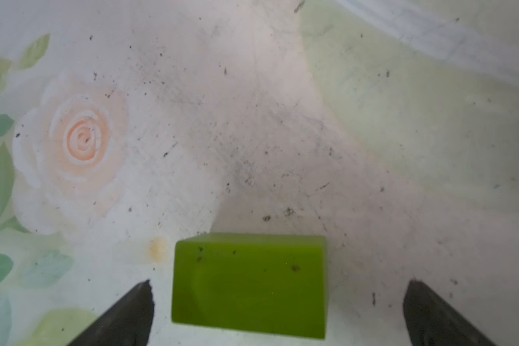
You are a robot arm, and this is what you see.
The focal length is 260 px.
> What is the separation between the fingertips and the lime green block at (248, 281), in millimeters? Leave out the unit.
12
